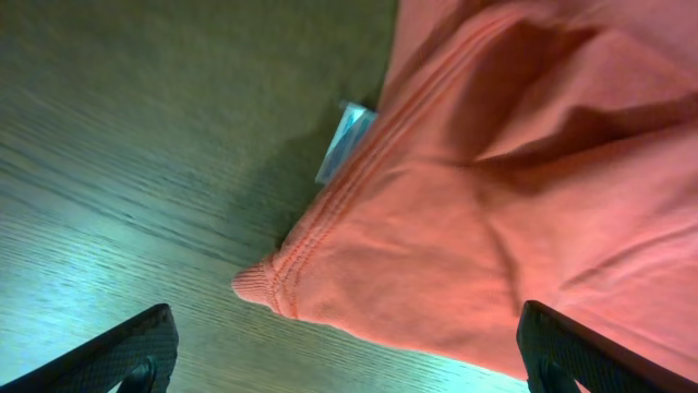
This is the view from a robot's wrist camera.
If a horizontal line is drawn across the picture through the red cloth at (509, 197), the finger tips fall below it.
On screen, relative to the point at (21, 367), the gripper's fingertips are higher.
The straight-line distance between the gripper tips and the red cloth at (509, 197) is 98 mm.
